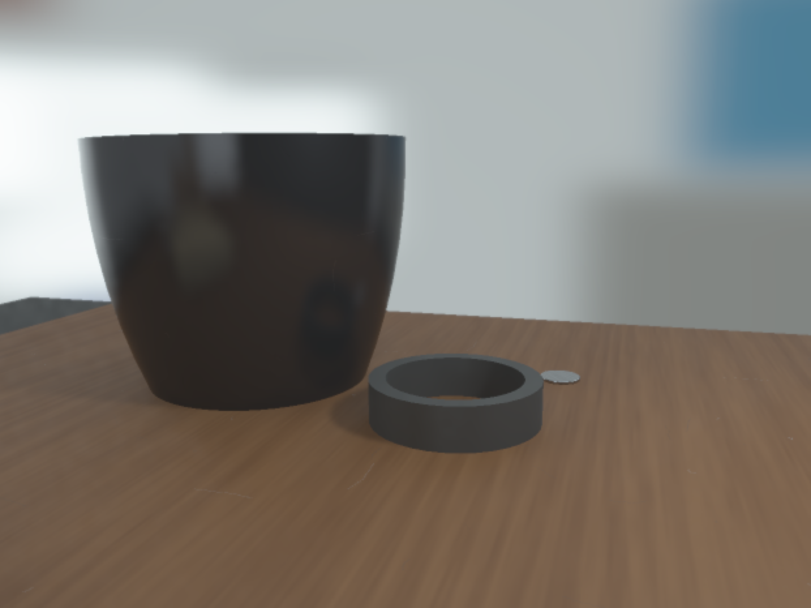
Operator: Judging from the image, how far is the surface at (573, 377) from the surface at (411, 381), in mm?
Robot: 111 mm
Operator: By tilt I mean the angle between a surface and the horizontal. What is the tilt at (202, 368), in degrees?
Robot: 73 degrees
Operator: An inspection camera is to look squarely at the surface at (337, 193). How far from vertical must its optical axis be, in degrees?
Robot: 86 degrees
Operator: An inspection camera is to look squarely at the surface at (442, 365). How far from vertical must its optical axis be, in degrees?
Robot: 90 degrees
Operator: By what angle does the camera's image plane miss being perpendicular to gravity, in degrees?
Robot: 78 degrees
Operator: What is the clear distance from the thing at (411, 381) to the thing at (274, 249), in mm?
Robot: 23 mm
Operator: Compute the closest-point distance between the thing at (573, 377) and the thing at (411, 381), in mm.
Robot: 42 mm
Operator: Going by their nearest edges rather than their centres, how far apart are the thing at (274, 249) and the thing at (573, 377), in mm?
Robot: 108 mm
